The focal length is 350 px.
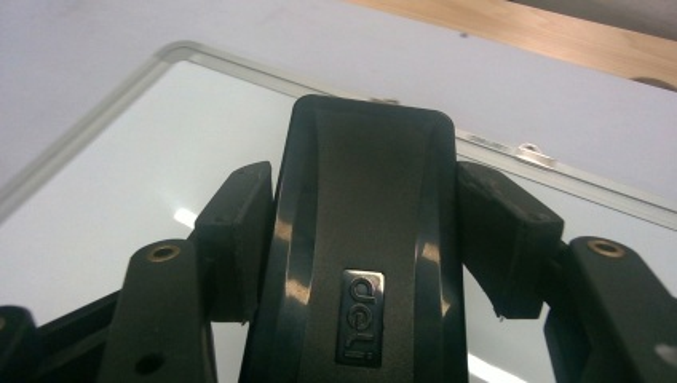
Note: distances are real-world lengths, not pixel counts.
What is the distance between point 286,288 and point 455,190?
1.88 inches

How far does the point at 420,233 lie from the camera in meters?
0.081

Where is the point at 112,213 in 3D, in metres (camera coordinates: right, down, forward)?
(-0.119, 0.012, 0.182)

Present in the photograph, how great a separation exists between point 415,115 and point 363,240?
1.46 inches

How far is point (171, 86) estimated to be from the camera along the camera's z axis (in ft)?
0.751

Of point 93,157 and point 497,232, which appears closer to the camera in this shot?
point 497,232

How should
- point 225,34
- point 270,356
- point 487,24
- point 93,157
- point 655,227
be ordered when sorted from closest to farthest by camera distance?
1. point 270,356
2. point 655,227
3. point 93,157
4. point 225,34
5. point 487,24

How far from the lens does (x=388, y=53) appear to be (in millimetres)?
259

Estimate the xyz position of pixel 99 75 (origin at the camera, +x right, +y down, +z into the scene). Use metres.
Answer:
(-0.171, -0.083, 0.247)

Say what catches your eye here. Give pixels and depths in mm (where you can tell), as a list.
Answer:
- small hanger clip (532, 150)
- black eraser (363, 240): 80 mm

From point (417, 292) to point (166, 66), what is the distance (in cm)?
23.5

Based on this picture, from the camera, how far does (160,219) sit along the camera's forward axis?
18.0 centimetres

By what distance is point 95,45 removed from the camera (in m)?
0.266

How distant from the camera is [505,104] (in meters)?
0.232

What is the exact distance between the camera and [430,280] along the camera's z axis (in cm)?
7.7

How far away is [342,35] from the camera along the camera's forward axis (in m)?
0.271

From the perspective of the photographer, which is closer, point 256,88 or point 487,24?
point 256,88
